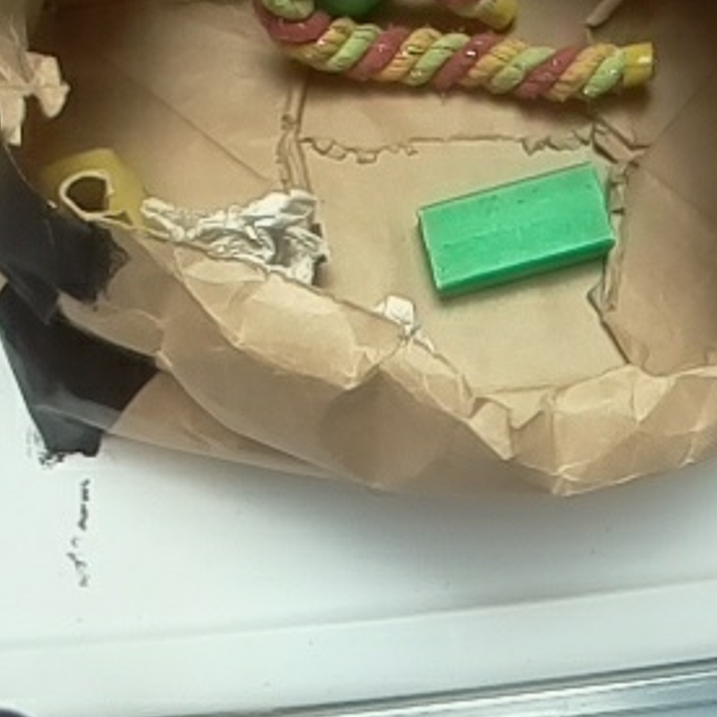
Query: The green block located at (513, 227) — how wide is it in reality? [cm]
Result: 3.2 cm
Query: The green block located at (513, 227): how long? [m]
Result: 0.062 m
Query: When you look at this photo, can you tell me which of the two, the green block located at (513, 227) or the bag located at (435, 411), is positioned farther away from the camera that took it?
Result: the green block
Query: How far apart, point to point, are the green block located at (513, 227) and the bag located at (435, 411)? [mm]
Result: 133 mm
